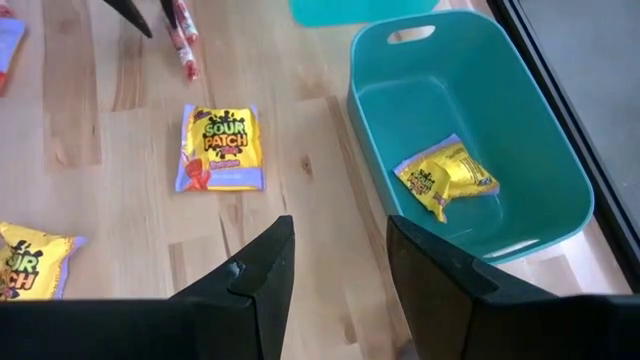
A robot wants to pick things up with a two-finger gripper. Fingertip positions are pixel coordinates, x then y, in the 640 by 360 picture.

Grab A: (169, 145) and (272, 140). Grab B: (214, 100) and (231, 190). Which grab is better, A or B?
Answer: A

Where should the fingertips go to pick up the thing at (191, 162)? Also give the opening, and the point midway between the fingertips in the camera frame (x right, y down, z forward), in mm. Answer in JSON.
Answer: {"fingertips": [[170, 147], [274, 153]], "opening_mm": 90, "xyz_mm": [-83, -25, 286]}

